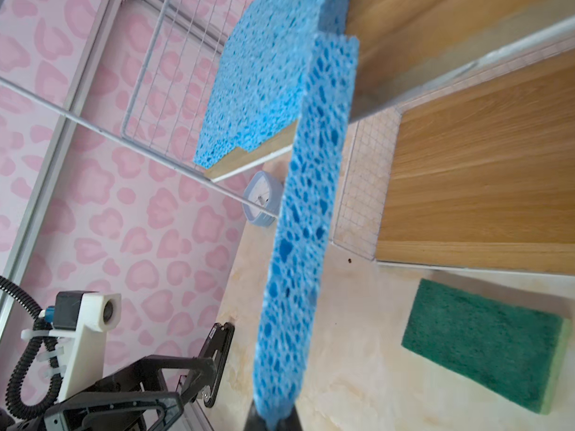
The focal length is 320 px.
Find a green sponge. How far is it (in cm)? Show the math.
Location: (500, 343)
Endpoints: (474, 380), (495, 301)
Size in the image = √((495 − 474)² + (380 − 301)²) = 82 px
Real size ≈ 6.5 cm
Depth = focal length × real size ÷ size in the image = 320 × 6.5 ÷ 82 = 25.4 cm
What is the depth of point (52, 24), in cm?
58.8
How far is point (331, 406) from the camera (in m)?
0.398
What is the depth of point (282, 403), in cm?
8.4
